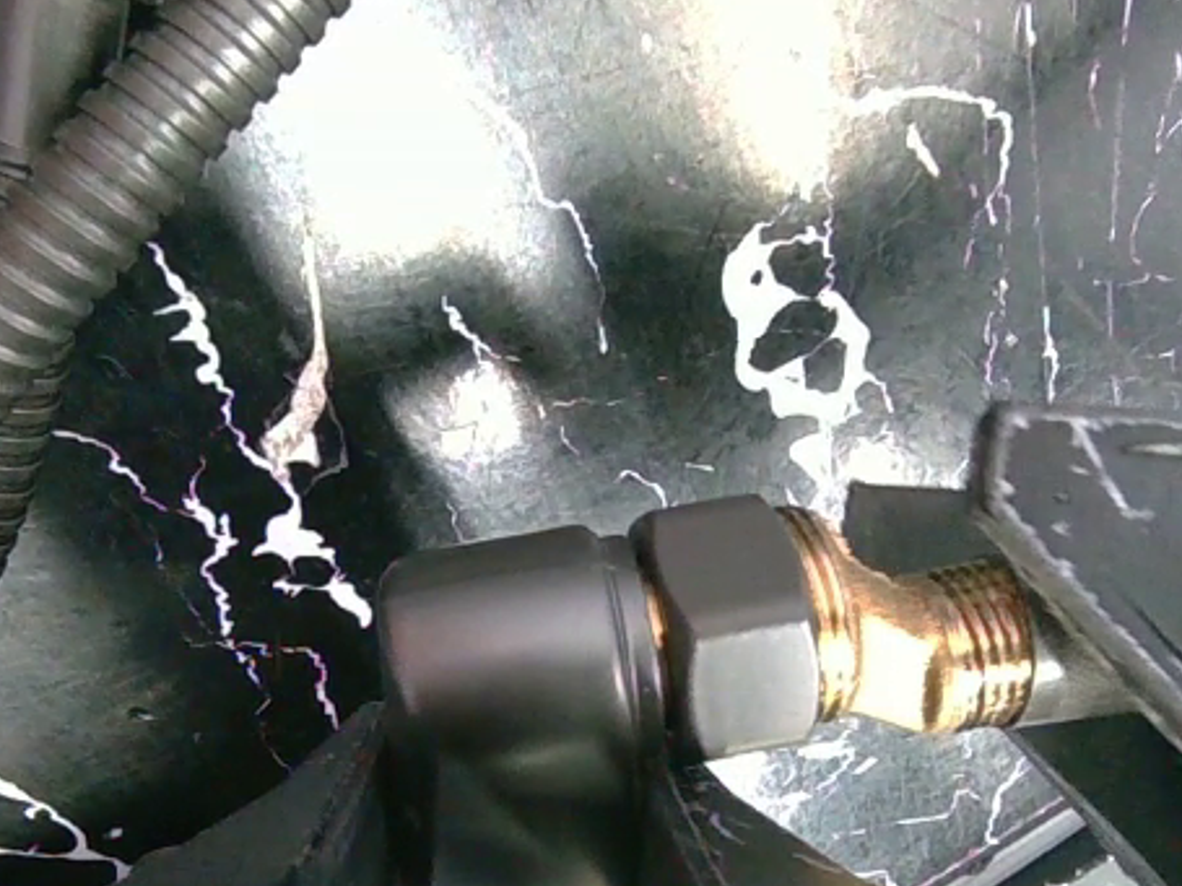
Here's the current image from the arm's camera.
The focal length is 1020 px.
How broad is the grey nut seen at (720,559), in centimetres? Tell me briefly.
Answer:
Close to 1.5cm.
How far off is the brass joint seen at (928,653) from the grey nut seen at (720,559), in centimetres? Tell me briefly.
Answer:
It's about 2.5cm.
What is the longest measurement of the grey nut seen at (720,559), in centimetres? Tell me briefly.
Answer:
I'd guess 2.7cm.
